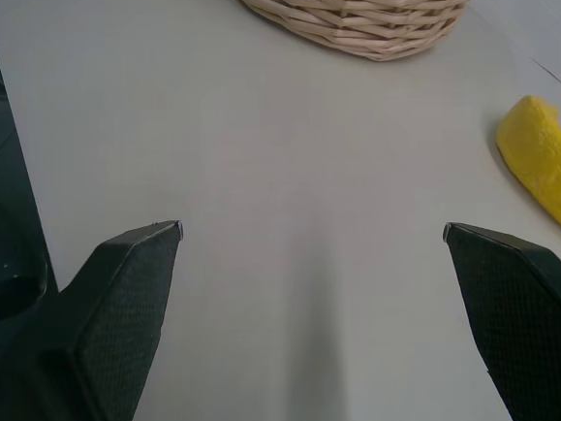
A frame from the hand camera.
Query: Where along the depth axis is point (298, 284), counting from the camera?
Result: around 15.5 centimeters
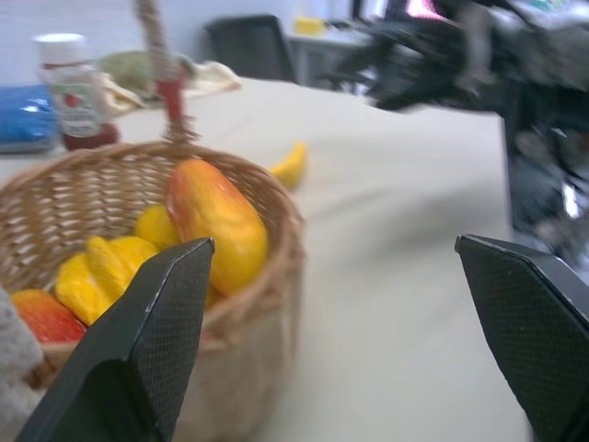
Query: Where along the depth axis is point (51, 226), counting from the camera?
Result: around 23.9 centimeters
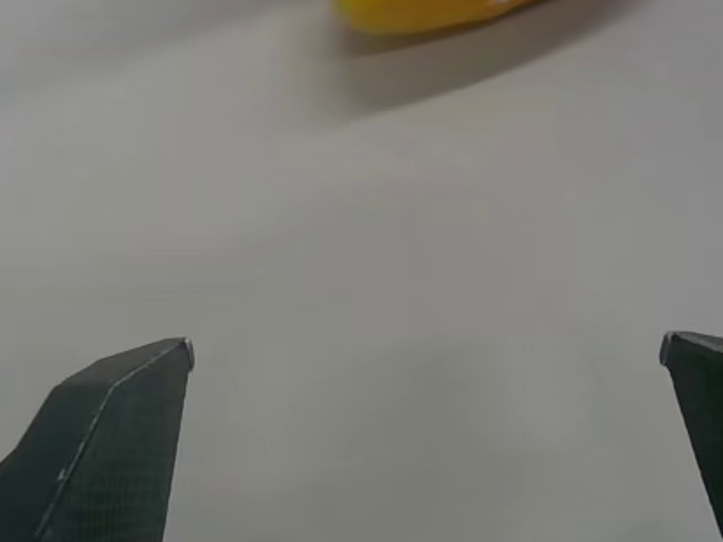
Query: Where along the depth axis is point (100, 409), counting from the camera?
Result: around 6.9 centimeters
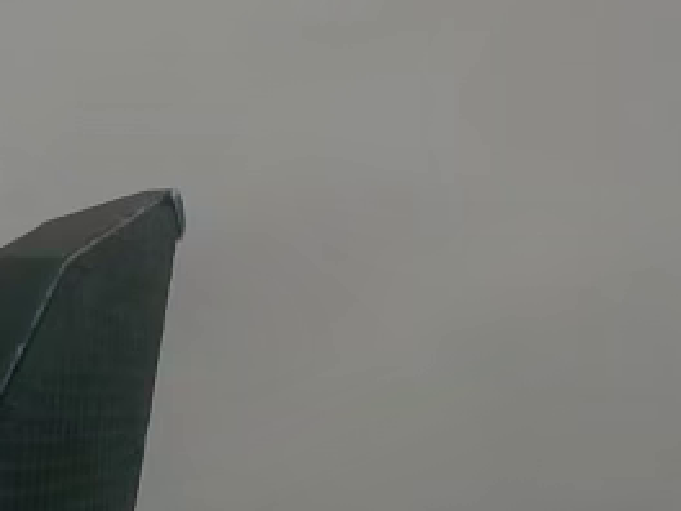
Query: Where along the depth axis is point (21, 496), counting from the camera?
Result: around 6.7 centimeters
